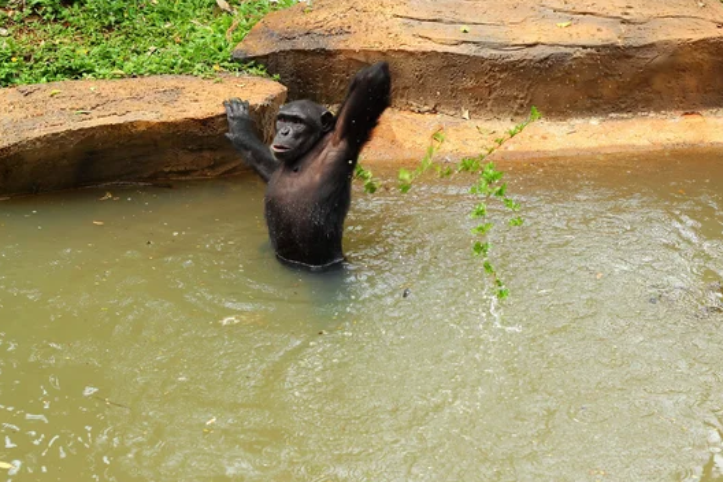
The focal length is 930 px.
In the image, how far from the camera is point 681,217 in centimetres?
694

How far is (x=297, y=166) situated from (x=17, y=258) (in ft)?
6.49

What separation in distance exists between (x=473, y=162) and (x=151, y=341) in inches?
88.5

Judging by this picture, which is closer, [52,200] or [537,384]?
[537,384]

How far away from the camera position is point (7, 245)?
637 cm

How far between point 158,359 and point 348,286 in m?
1.41

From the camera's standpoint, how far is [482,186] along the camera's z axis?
5424mm

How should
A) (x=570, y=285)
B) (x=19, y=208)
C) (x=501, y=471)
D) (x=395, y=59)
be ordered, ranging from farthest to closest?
(x=395, y=59) > (x=19, y=208) > (x=570, y=285) > (x=501, y=471)

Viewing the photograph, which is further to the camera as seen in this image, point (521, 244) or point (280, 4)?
point (280, 4)

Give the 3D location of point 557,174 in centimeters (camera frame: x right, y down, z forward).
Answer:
(167, -57, 789)

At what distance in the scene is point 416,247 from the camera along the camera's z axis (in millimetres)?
6492

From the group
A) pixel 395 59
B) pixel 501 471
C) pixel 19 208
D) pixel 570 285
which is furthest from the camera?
pixel 395 59

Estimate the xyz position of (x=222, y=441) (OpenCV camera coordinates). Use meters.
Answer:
(-0.64, 0.92, 4.25)

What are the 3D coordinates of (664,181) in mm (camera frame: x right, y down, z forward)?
(2533, -497, 7730)

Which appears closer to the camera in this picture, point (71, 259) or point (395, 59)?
point (71, 259)

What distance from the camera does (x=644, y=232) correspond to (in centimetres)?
664

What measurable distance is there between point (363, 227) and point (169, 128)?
1.81 meters

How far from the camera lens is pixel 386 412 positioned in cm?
449

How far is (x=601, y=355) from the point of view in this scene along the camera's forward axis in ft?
16.5

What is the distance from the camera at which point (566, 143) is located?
863 centimetres

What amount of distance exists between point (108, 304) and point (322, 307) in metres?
1.28

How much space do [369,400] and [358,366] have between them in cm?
35

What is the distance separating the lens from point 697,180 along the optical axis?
773 centimetres
